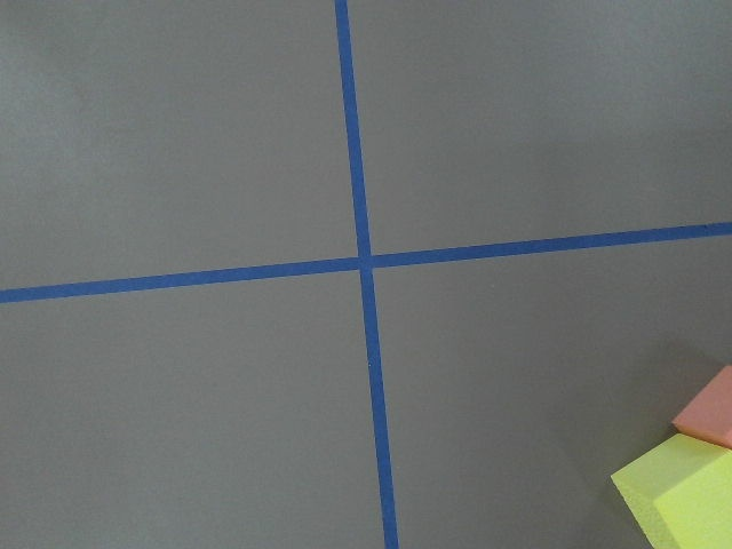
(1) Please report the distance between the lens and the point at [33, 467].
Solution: Close to 39.8 centimeters.
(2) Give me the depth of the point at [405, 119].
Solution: Somewhere near 42.2 centimeters.
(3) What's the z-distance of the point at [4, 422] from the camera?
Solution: Looks like 40.1 centimeters.
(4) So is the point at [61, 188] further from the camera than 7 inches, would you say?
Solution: yes
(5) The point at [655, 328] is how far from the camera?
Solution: 40.8 centimeters from the camera.
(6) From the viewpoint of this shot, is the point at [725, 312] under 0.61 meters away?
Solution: yes
